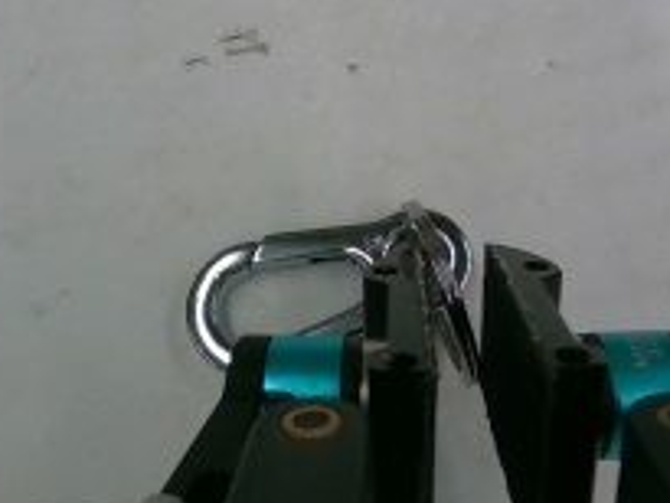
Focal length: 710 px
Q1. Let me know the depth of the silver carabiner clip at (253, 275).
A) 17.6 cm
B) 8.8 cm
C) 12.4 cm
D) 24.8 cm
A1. C

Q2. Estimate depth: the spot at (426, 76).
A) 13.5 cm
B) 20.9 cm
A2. A

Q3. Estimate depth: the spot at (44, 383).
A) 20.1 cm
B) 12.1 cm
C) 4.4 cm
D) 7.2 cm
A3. B

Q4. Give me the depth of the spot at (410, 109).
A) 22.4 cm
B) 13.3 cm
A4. B

